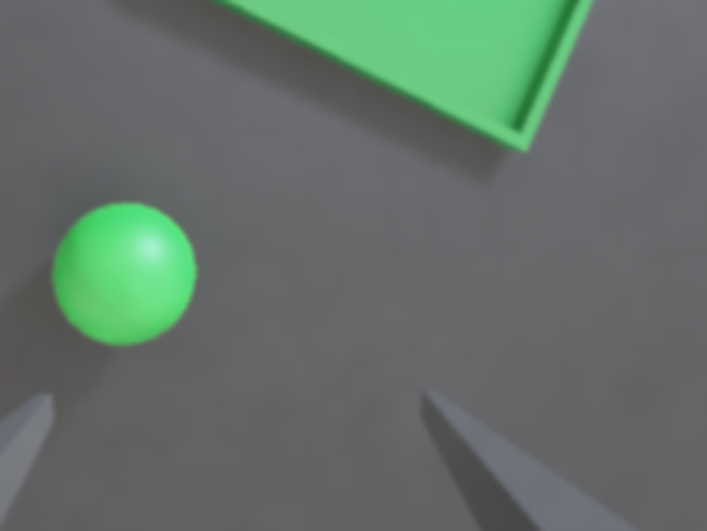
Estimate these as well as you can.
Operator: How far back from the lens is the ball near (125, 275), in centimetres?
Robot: About 26.0 cm.
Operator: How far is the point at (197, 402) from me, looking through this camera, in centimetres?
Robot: Roughly 36.0 cm from the viewpoint.
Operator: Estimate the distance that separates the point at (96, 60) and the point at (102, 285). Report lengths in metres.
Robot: It's about 0.117 m.
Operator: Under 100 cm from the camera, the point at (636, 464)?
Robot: Yes.
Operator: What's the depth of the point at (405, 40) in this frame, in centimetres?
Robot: I'd estimate 35.7 cm.
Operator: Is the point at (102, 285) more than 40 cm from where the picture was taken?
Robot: No.
